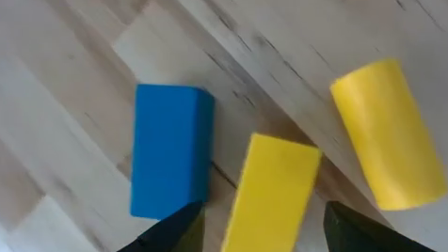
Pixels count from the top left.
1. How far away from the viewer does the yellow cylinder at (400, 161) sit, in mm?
121 millimeters.
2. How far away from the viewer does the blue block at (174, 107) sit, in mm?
131 millimeters.
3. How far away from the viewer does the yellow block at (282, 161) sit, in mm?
125 millimeters.
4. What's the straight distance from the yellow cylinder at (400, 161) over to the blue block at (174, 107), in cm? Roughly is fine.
10 centimeters.
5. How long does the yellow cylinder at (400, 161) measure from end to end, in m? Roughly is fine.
0.06 meters.
